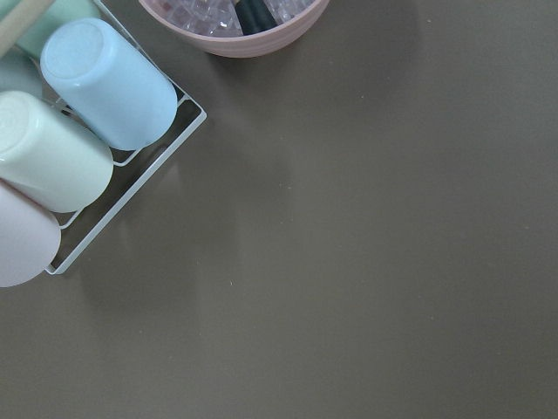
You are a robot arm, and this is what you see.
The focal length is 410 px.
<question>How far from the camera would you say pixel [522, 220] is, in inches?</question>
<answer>roughly 15.1 in</answer>
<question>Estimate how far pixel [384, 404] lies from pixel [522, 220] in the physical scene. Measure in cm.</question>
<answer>roughly 21.7 cm</answer>
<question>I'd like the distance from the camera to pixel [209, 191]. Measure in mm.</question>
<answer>roughly 412 mm</answer>
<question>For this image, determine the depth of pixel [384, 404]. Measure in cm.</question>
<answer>roughly 37.6 cm</answer>
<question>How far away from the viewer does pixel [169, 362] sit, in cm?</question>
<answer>roughly 39.6 cm</answer>
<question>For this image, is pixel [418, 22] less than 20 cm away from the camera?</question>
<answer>no</answer>
